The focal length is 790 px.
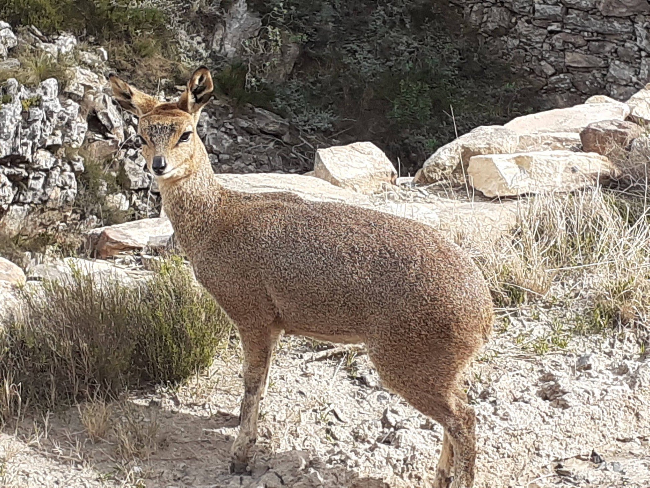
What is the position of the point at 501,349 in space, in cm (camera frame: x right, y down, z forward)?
(124, 74, 559)

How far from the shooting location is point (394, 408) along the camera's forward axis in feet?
16.6

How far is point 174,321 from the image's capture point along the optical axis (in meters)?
5.30

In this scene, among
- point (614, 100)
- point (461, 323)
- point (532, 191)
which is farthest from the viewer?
point (614, 100)

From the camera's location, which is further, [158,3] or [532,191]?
[158,3]

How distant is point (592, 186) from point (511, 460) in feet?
11.4

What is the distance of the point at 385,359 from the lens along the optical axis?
3883mm

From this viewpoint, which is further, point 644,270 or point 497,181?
point 497,181

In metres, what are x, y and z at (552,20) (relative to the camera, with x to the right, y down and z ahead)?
(4.72, -4.63, 16.45)

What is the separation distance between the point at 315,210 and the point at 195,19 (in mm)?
12670

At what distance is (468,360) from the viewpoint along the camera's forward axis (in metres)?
3.89

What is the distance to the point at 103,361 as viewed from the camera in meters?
5.00

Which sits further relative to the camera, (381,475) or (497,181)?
(497,181)

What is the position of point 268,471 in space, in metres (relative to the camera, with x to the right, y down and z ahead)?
(-0.32, 1.30, 4.52)

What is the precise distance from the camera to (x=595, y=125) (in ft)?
30.2

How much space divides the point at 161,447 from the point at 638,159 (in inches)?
232

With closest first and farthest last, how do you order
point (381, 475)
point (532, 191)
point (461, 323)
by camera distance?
point (461, 323) < point (381, 475) < point (532, 191)

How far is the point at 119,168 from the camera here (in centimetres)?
1230

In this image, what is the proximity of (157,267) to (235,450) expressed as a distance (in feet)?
6.98

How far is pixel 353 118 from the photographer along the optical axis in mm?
16109

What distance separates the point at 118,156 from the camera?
12359mm

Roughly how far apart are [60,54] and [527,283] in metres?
9.01

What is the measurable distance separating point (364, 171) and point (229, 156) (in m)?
5.88
